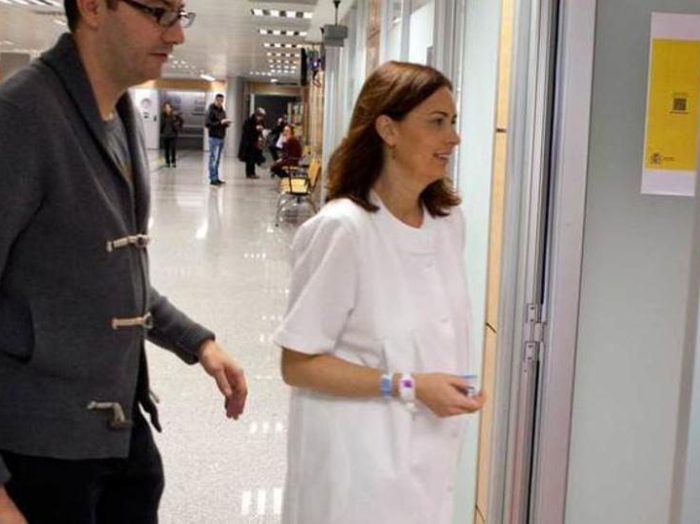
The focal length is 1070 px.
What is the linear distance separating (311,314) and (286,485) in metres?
0.39

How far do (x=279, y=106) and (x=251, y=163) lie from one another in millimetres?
22700

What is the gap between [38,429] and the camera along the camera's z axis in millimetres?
1642

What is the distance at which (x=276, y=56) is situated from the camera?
99.3 ft

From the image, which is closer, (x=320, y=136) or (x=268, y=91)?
(x=320, y=136)

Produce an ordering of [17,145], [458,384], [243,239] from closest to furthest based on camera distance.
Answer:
[17,145]
[458,384]
[243,239]

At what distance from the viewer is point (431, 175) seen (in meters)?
2.15

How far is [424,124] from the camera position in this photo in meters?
2.14

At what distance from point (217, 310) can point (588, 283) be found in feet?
19.4

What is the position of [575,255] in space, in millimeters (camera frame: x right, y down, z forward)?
(577, -16, 2733)

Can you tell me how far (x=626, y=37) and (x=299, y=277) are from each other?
1148mm

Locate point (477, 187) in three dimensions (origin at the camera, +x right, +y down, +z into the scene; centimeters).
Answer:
(43, -25, 359)

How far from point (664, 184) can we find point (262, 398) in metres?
3.81

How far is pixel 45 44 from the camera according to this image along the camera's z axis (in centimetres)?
2657

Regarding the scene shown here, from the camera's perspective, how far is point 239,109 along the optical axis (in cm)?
4461

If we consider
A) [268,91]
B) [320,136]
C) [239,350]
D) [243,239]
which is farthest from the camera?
[268,91]

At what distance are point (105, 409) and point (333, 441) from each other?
509 millimetres

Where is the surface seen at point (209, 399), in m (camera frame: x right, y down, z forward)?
(-0.77, 0.75, 5.94)

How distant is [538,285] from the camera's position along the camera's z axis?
2.79 meters

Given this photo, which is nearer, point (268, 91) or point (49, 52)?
point (49, 52)

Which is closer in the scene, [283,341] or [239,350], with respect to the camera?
[283,341]

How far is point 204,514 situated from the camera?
14.0 ft

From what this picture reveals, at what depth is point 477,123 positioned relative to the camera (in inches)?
142
